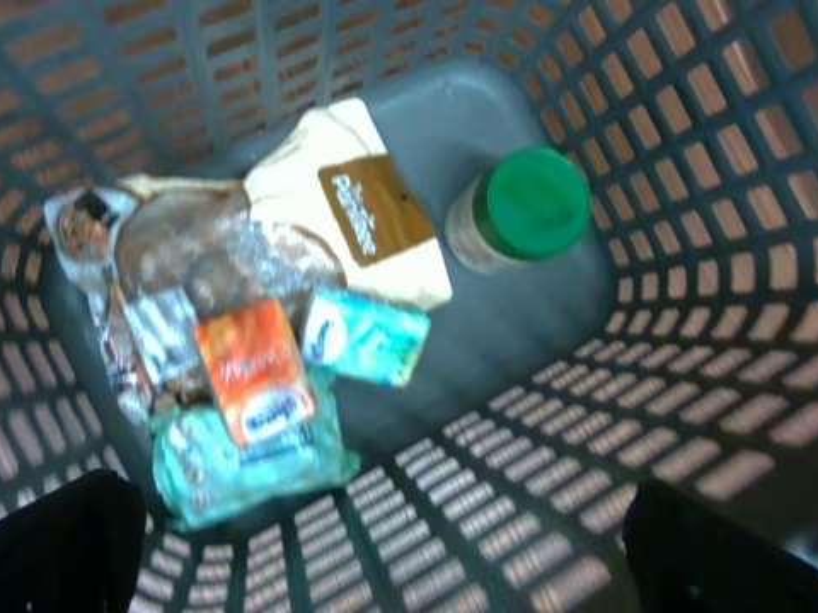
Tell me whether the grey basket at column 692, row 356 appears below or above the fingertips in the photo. Above
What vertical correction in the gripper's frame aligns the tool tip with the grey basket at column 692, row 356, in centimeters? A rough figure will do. Down by 8 cm
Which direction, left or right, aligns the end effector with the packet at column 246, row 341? Left
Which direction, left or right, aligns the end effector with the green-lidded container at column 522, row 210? Right
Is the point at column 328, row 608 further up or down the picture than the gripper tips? Down
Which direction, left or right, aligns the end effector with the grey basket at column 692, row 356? Right
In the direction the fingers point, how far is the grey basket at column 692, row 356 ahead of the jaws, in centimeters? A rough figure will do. ~19 cm
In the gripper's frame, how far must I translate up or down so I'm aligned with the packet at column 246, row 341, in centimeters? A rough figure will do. Down by 9 cm
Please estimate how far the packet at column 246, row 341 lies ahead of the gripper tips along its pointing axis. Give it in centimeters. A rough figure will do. ~21 cm
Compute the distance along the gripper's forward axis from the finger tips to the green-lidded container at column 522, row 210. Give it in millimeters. ~242 mm
